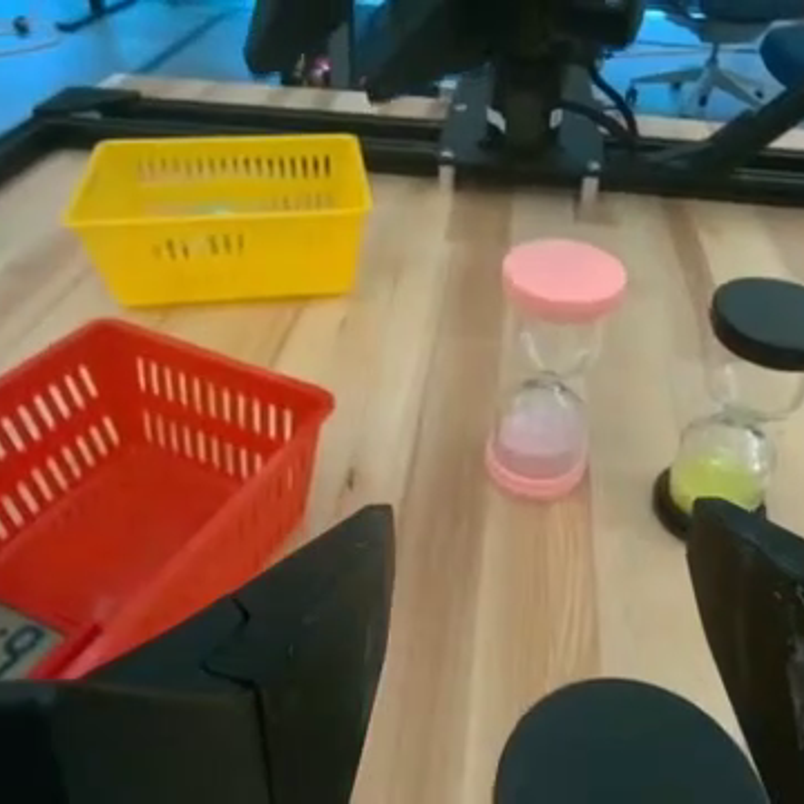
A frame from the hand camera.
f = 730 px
Along the image's vertical axis, the yellow-sand timer at column 747, row 403 is displaced from the black cap at column 626, row 749 in this direction: up.
from the camera's view, the yellow-sand timer at column 747, row 403 is, relative to the black cap at column 626, row 749, on the right.
Relative to the yellow-sand timer at column 747, row 403, the pink timer at column 552, row 367 is on the left in the image.
toward the black cap at column 626, row 749, the camera-relative depth direction for the pink timer at column 552, row 367: closer
